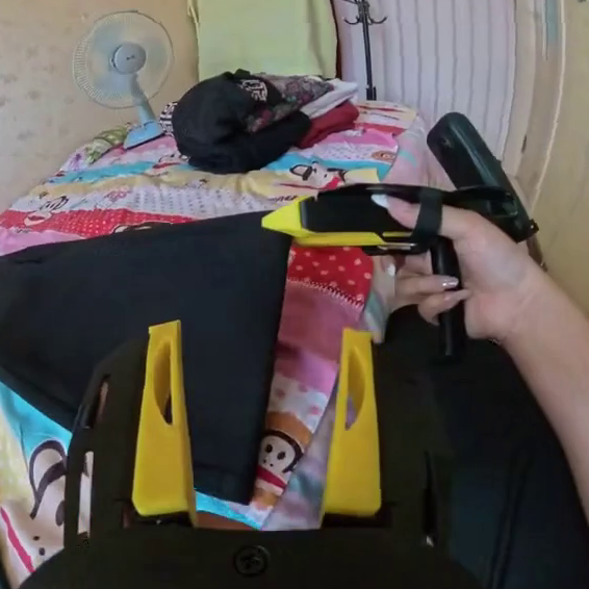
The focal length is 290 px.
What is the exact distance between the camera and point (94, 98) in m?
1.417

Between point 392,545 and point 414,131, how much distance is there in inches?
52.40

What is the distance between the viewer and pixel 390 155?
88.2 cm

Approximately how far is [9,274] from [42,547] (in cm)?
78.2

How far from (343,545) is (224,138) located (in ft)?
3.120

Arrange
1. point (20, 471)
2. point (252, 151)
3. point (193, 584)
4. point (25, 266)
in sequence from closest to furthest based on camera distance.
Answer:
point (193, 584), point (20, 471), point (25, 266), point (252, 151)

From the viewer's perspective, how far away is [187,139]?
0.857 m

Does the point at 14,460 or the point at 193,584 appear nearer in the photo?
the point at 193,584

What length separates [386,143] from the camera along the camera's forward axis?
3.150ft

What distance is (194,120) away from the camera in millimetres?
786

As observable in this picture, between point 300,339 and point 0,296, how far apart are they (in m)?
0.807

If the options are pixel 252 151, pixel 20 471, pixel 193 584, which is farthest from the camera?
pixel 252 151

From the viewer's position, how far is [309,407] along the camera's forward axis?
0.297m

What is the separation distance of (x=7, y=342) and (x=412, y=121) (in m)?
1.574

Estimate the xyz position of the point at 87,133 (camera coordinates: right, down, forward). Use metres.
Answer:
(-1.287, -1.097, 1.485)

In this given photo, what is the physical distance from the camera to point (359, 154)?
893mm

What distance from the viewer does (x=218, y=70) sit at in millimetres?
2084

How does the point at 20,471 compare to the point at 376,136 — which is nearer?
the point at 20,471

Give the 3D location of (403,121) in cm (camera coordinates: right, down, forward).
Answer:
(47.8, -75.4, 114.0)

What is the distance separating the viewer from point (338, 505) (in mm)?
59

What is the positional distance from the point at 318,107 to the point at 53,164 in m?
1.577

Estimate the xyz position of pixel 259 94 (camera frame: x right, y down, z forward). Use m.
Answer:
(-0.089, -0.605, 0.786)
